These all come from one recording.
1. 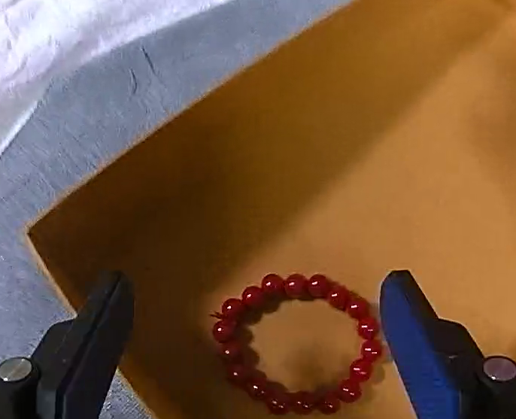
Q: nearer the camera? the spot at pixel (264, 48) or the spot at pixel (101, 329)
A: spot at pixel (101, 329)
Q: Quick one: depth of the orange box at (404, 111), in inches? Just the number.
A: 9.2
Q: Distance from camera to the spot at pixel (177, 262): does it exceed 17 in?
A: No.
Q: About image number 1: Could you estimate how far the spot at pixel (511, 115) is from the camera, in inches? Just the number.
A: 9.5
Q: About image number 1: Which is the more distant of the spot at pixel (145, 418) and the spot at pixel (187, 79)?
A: spot at pixel (187, 79)
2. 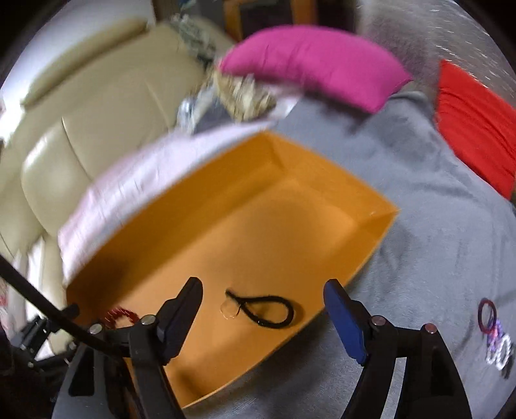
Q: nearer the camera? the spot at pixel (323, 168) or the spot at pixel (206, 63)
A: spot at pixel (323, 168)
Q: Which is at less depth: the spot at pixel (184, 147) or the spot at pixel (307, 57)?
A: spot at pixel (307, 57)
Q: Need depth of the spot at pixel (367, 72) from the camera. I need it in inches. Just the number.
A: 9.0
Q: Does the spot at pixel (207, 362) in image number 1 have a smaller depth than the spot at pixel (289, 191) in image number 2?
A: Yes.
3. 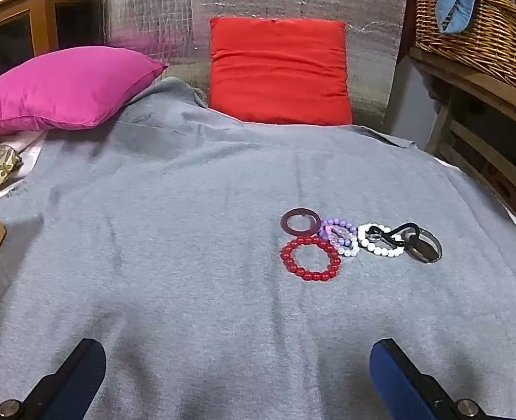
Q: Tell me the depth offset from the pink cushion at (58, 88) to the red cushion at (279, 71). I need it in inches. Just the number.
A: 14.3
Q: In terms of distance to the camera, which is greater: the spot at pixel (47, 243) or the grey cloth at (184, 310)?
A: spot at pixel (47, 243)
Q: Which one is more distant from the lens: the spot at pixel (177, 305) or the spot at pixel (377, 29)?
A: spot at pixel (377, 29)
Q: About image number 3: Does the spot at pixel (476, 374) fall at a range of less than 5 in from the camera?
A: No.
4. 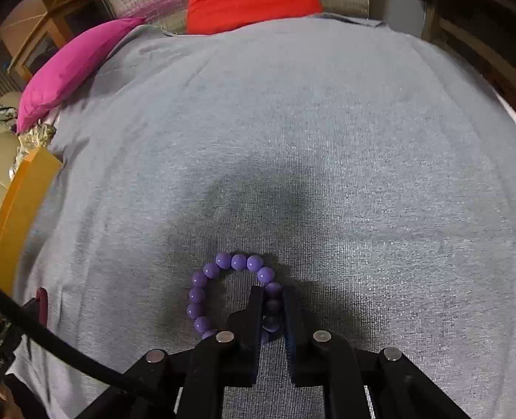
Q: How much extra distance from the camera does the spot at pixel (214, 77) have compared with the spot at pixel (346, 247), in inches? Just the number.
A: 5.3
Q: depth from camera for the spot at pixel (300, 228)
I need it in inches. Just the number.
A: 5.2
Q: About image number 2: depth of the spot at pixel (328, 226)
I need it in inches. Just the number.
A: 9.4
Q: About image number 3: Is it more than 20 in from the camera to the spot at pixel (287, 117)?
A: Yes.
